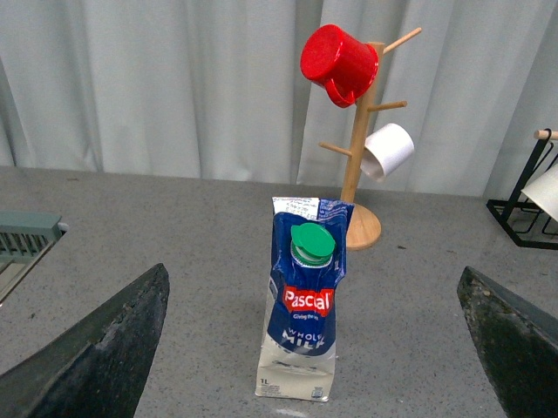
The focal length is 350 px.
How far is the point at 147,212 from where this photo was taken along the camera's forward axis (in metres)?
0.606

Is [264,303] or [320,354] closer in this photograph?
[320,354]

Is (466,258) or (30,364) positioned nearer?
(30,364)

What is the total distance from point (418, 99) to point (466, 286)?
58.6cm

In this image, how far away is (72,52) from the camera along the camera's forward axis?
0.608m

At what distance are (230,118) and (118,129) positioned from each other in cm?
22.1

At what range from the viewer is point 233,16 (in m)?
0.557

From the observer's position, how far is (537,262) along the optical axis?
0.556m

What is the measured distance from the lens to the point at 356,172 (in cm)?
53.3

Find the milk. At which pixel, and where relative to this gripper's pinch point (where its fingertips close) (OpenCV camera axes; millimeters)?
[301, 314], offset (6, 54, 150)

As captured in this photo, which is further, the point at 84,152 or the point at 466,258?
the point at 84,152

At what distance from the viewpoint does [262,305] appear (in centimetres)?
44.9

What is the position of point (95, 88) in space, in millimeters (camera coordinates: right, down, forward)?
(-333, -230, 628)

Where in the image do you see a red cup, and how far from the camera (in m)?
(339,64), 0.389 m

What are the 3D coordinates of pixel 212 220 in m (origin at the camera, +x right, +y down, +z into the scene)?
(-0.114, 0.010, 0.597)

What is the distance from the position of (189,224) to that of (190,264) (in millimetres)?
100

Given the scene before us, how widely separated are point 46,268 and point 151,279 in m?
0.493

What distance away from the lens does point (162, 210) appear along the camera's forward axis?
0.613 metres

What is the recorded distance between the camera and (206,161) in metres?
0.708
